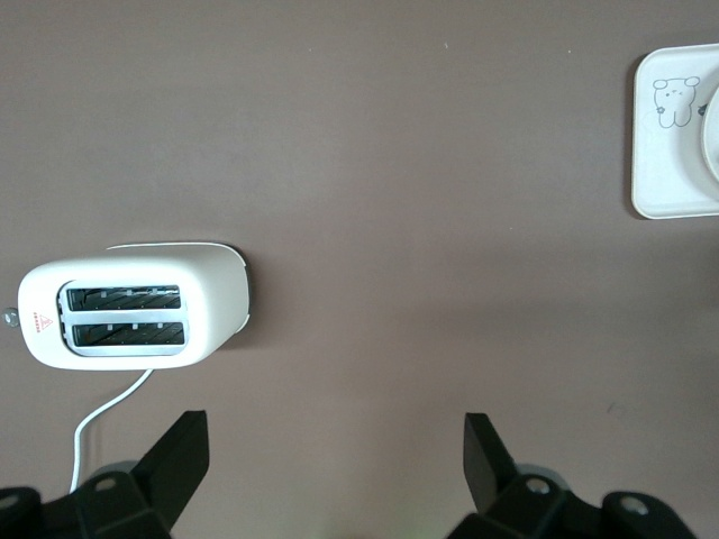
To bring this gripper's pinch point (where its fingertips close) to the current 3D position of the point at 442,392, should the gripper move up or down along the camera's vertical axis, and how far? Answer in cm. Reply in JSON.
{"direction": "down", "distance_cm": 11.5}

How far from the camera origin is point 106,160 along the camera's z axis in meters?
0.61

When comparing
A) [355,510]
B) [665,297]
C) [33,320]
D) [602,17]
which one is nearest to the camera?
[33,320]

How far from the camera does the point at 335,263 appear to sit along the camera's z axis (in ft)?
2.05

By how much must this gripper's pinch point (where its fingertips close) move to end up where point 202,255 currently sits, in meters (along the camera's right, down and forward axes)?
(-0.191, -0.086, 0.381)

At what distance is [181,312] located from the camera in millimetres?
484

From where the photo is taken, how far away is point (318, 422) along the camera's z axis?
665mm

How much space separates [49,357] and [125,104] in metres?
0.35

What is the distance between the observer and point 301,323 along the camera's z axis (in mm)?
641

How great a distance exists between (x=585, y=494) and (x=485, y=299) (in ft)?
1.16

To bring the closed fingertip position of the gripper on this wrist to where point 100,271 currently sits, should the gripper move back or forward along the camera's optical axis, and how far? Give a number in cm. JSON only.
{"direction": "forward", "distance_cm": 31.5}

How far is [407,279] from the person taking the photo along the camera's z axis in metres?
0.63

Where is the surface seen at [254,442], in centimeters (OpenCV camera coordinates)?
(-16.9, 26.2, 67.4)

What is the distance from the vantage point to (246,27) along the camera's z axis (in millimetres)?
577

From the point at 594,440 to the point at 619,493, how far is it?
2.173 feet

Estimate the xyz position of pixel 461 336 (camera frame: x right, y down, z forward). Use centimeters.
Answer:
(14.4, 9.1, 63.8)

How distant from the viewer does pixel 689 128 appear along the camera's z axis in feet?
1.90

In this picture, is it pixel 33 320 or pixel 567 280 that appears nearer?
pixel 33 320

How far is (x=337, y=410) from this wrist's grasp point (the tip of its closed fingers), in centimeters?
51.9

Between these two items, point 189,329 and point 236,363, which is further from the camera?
point 236,363

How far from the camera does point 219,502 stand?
69.3 centimetres

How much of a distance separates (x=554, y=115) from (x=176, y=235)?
552mm

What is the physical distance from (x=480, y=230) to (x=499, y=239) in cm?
3.0

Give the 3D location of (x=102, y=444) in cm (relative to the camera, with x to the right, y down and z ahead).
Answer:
(-41.1, 26.8, 68.1)

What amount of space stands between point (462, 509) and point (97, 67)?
841mm

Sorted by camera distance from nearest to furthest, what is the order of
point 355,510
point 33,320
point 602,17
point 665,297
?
1. point 33,320
2. point 602,17
3. point 665,297
4. point 355,510

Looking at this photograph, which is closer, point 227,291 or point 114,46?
point 227,291
